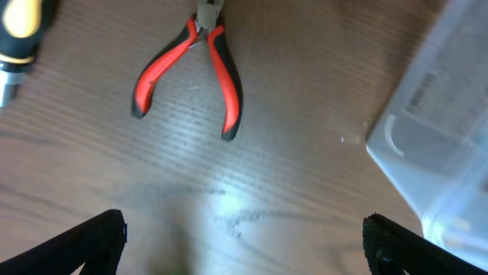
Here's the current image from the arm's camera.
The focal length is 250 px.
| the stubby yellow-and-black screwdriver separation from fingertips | 7.0 inches |
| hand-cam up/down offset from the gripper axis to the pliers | up by 2.6 inches |
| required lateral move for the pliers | left |
